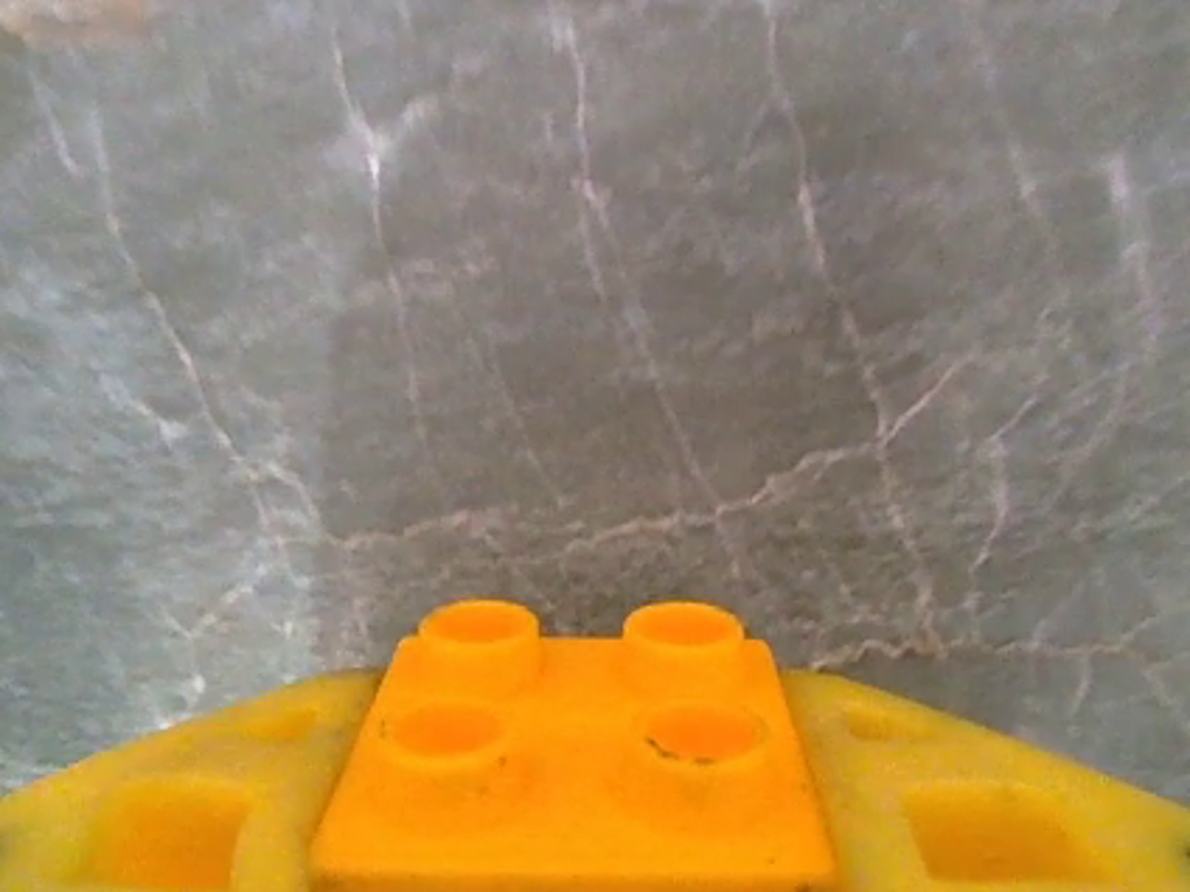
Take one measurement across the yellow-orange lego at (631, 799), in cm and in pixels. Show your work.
Physical size ≈ 3.1 cm
Edges: (332, 799), (815, 799)
Size in the image = 815 - 332 = 483 px
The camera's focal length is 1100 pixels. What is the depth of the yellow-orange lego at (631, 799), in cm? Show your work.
Distance = focal length · physical size / size in the image = 1100 · 3.1 / 483 = 7.1 cm
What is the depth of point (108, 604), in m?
0.11
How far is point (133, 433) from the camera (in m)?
0.11
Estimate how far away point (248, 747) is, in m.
0.08
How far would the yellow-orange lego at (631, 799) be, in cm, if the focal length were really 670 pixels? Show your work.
Distance = focal length · physical size / size in the image = 670 · 3.1 / 483 = 4.3 cm
